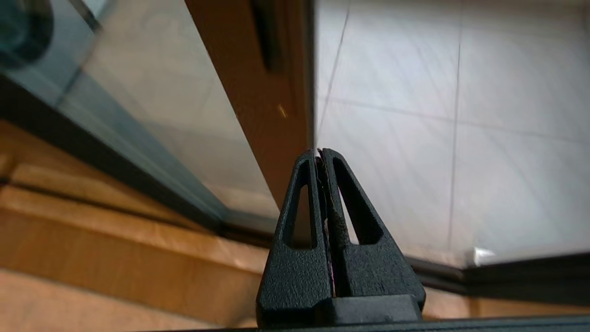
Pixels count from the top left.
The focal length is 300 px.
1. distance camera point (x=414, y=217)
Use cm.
Approximately 121.1 cm.
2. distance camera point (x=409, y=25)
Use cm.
Approximately 148.4 cm.
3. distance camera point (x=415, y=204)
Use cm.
Approximately 122.6 cm.
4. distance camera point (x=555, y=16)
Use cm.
Approximately 144.6 cm.
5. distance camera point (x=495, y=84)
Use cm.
Approximately 136.6 cm.
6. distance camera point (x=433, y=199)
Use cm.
Approximately 122.8 cm.
